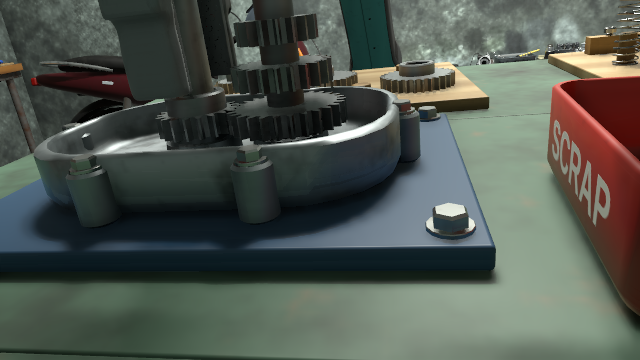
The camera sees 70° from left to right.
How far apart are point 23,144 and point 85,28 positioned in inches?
33.46

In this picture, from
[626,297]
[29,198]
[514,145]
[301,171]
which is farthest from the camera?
[514,145]

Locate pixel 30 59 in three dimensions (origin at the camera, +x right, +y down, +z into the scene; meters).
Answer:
(-1.811, -0.754, 2.881)

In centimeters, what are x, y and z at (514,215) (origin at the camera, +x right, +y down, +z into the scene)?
(6.5, 1.2, 15.4)

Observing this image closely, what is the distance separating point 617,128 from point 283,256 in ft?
0.460

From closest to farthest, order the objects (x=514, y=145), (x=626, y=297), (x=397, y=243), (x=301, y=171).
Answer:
(x=626, y=297), (x=397, y=243), (x=301, y=171), (x=514, y=145)

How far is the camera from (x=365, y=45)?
0.852 meters

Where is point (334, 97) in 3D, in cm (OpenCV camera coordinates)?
(0.6, -3.5, 19.5)

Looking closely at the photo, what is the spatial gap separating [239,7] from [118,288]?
2.644m

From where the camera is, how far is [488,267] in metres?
0.125

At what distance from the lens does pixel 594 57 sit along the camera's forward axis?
373mm

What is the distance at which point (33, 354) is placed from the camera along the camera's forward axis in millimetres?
114

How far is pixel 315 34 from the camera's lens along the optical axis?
179 mm

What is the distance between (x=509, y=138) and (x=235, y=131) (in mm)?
136

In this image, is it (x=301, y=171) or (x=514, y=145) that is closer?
(x=301, y=171)

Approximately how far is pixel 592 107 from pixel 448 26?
2.443 metres

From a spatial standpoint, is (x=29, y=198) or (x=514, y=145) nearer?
(x=29, y=198)

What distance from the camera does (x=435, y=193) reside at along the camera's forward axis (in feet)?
0.520

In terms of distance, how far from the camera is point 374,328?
109mm

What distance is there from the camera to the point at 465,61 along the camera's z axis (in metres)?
2.474

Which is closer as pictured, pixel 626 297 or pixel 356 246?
pixel 626 297

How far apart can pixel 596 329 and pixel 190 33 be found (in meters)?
0.167

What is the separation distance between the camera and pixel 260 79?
6.75 inches
